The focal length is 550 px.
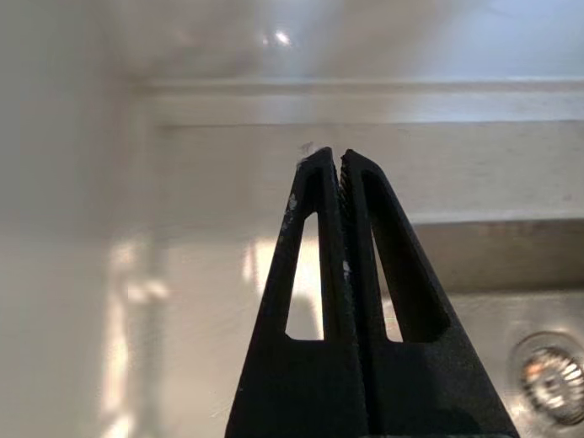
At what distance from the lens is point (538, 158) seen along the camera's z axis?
0.504 meters

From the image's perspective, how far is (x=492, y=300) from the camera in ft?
2.170

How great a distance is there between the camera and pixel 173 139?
47.3 cm

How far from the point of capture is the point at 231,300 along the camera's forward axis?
1.341 ft

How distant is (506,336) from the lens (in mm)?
650

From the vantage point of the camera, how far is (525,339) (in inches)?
25.62

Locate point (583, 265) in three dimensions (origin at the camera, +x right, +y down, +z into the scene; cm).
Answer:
(32.0, 5.1, 60.1)

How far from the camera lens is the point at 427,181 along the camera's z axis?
19.15 inches

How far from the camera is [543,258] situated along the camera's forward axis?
0.574 m

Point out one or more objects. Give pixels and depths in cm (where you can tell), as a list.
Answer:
- round drain (557, 386): 63.0 cm
- counter (222, 171)

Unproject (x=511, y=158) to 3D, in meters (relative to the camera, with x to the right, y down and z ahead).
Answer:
(0.202, -0.056, 0.502)
